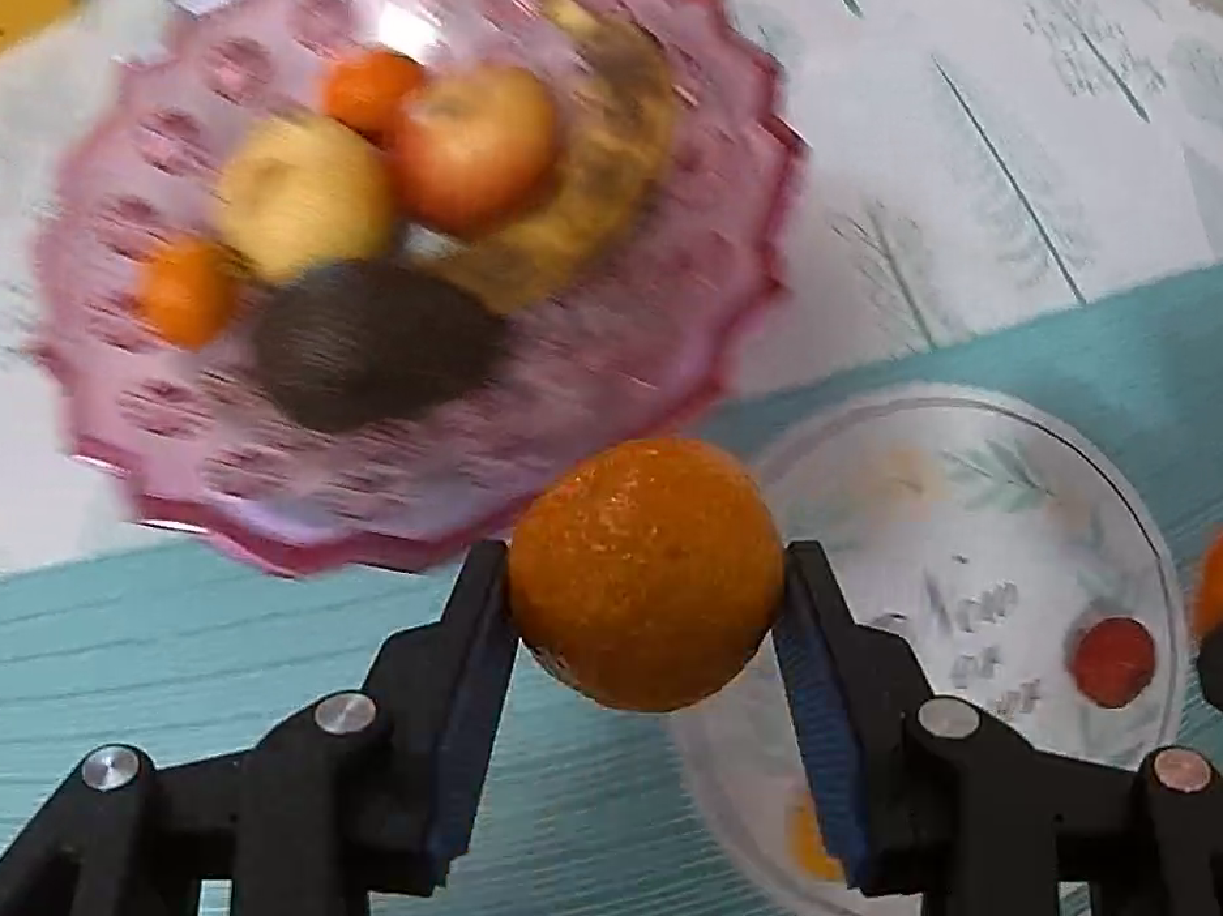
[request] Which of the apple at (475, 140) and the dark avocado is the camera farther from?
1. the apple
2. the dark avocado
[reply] 1. the apple
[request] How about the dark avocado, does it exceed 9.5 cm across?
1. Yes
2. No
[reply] 2. No
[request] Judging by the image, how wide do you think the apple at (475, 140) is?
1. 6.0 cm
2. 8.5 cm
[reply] 1. 6.0 cm
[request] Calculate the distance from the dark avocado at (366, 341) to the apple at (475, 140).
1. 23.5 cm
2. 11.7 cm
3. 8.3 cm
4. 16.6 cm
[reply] 3. 8.3 cm
